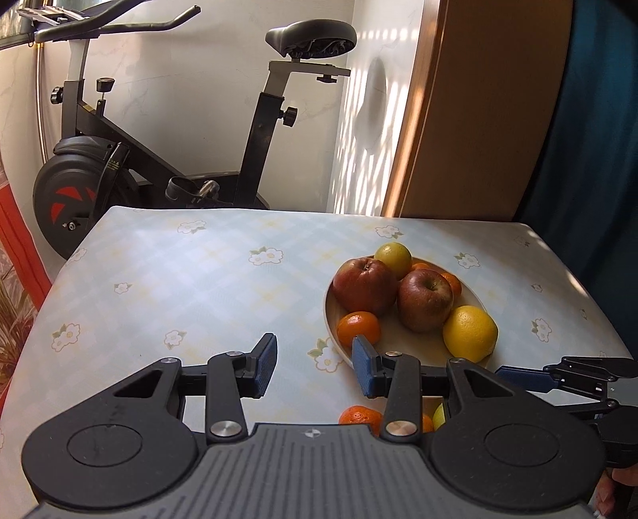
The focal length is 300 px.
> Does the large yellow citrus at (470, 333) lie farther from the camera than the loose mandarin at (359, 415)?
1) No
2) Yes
2)
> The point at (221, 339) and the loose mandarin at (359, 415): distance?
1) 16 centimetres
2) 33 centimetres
1)
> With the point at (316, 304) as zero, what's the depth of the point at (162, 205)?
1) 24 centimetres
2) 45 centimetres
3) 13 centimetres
2)
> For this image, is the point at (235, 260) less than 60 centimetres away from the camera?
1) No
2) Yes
2)
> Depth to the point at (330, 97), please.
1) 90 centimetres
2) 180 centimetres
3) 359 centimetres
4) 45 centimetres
1)
